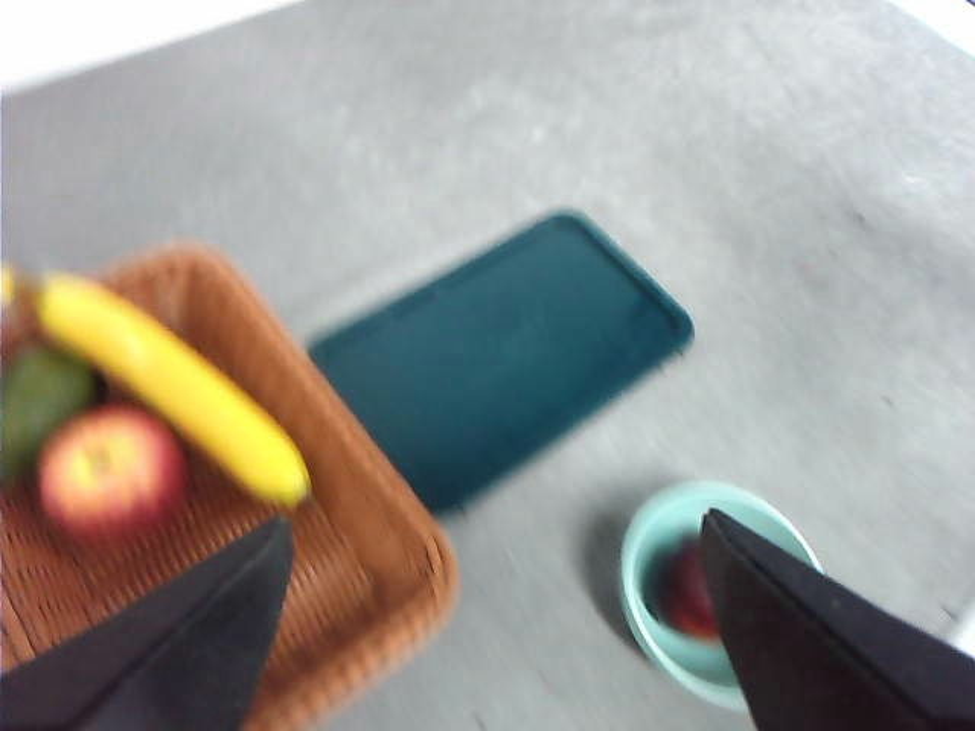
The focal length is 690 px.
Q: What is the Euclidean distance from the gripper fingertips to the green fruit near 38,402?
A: 35.8 cm.
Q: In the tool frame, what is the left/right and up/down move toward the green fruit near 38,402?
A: Left by 25.1 cm, then down by 8.0 cm.
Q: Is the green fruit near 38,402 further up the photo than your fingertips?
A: Yes.
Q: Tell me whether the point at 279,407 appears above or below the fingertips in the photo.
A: Above.
